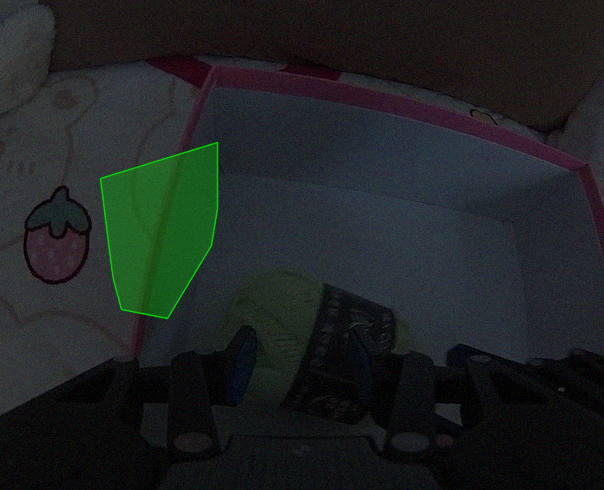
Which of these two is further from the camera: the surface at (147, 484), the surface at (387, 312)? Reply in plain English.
That would be the surface at (387, 312).
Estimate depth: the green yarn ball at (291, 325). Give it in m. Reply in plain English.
Roughly 0.147 m from the viewpoint.
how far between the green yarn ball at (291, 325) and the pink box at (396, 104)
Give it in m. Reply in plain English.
~0.148 m
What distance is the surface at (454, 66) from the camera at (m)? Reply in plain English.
The camera is 0.320 m from the surface at (454, 66).
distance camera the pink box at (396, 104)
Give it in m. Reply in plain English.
I'd estimate 0.210 m.
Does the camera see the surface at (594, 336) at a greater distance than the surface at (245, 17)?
No
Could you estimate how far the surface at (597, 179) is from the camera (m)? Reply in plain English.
It's 0.311 m away.
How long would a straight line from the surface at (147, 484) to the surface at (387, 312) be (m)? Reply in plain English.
About 0.140 m, straight-line.
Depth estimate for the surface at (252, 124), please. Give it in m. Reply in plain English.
0.234 m or so.
